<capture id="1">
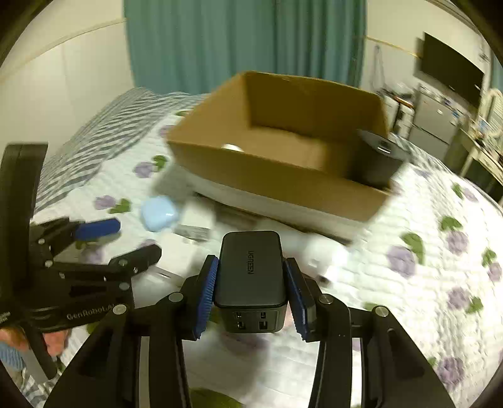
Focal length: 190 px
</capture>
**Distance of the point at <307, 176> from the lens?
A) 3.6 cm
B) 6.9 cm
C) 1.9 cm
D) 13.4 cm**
D

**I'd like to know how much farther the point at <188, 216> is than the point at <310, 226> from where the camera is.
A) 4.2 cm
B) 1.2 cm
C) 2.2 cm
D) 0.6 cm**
A

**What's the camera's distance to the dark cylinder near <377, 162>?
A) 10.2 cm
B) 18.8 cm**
A

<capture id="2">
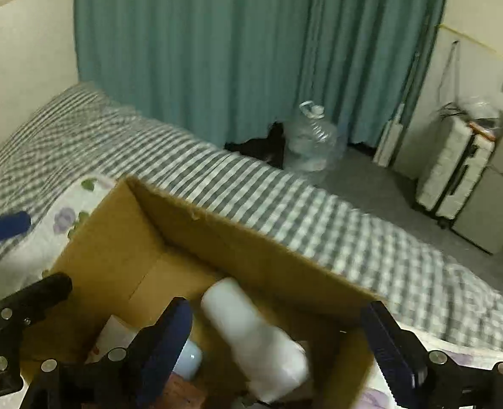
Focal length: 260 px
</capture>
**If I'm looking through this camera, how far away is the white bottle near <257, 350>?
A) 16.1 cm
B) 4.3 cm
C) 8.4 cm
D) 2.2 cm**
A

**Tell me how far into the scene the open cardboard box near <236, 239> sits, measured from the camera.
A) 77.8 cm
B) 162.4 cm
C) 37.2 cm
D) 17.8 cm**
D

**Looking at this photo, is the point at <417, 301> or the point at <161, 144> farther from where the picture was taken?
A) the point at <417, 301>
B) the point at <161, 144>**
B

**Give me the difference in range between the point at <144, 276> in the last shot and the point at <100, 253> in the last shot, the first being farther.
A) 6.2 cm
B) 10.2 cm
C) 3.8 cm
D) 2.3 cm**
A

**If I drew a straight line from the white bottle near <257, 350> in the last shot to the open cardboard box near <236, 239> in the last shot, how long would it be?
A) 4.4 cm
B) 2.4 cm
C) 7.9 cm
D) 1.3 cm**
C

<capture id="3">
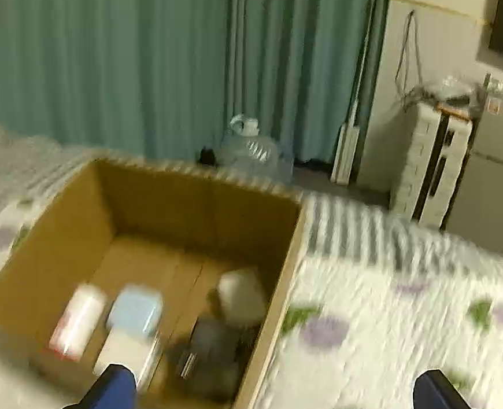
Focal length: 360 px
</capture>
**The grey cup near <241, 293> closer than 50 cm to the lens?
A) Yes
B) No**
A

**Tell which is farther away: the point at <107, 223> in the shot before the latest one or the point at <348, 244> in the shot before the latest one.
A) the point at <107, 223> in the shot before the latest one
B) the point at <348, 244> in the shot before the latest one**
B

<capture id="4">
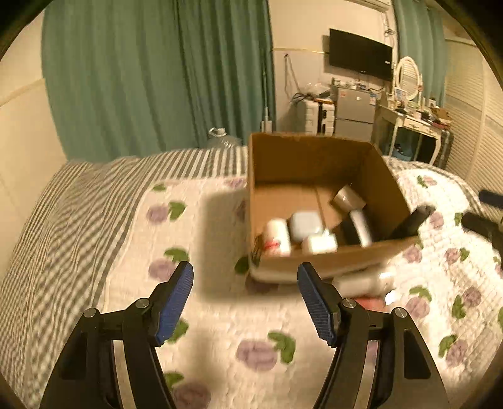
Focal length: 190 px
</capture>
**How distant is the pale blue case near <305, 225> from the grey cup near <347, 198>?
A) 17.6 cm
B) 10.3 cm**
B

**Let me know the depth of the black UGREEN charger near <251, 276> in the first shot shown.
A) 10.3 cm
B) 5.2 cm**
A

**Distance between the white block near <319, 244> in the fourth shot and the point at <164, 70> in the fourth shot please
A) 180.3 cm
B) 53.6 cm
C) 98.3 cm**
A

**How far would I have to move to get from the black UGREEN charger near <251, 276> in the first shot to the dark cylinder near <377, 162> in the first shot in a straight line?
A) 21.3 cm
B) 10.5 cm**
B

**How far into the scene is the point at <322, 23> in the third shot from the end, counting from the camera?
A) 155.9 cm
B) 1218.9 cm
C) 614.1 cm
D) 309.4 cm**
A

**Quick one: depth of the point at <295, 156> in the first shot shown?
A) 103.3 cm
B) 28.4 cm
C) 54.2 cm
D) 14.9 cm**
B

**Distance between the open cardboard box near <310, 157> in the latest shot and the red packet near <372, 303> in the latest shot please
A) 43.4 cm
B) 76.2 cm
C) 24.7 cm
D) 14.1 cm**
C

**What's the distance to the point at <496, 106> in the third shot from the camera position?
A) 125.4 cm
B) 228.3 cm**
A

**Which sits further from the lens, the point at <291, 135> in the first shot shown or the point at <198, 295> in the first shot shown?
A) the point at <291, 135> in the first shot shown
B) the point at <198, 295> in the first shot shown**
A

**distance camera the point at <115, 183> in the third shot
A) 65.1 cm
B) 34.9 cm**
B

